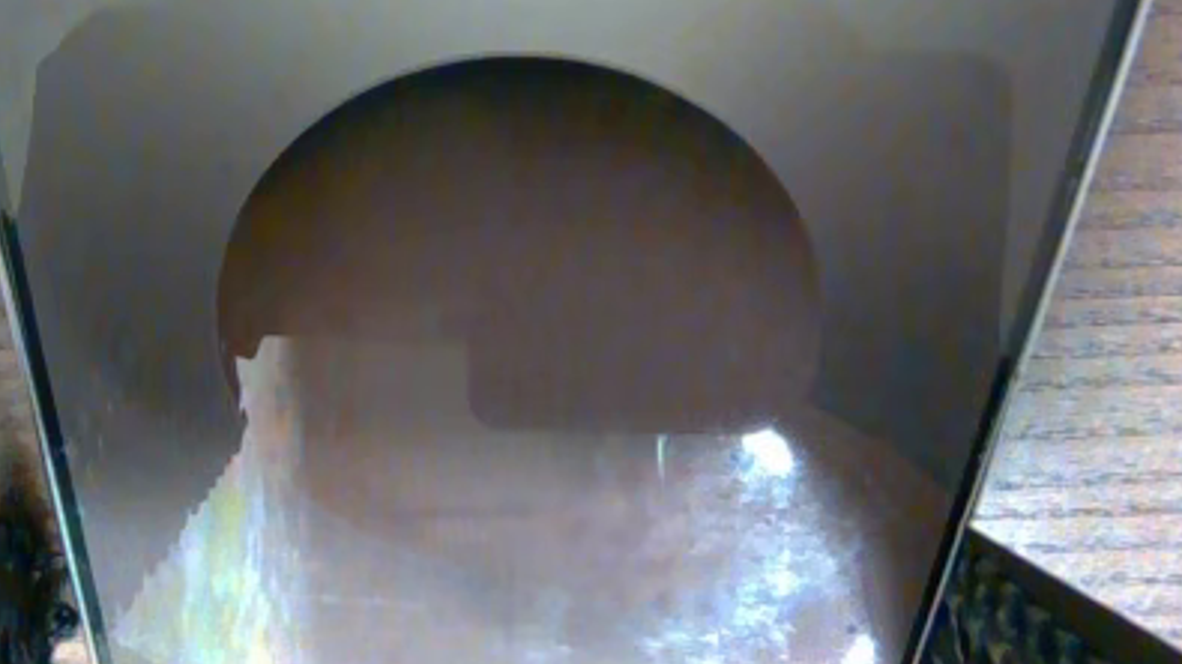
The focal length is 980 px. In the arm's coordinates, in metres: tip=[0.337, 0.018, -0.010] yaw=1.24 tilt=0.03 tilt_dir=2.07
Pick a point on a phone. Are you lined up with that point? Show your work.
Phone: pixel (540, 31)
Where the gripper would land: (488, 575)
Gap right in the picture ≈ 0.002 m
Gap up in the picture ≈ 0.055 m
Picture right, in the arm's axes = (cos(yaw), sin(yaw)) = (cos(1.24), sin(1.24)) = (0.325, 0.946)
Picture up, in the arm's axes = (-sin(yaw), cos(yaw)) = (-0.946, 0.325)
Move = gap right × picture right + gap up × picture up = 0.002 × (0.325, 0.946) + 0.055 × (-0.946, 0.325) = (-0.051, 0.020) m
Goal = tip + move = (0.337, 0.018) + (-0.051, 0.020) = (0.286, 0.038) m
Distance to move = √((-0.051)² + 0.020²) = 0.055 m
Lined up (within 0.02 m)? 0.055 ≥ 0.02, so no
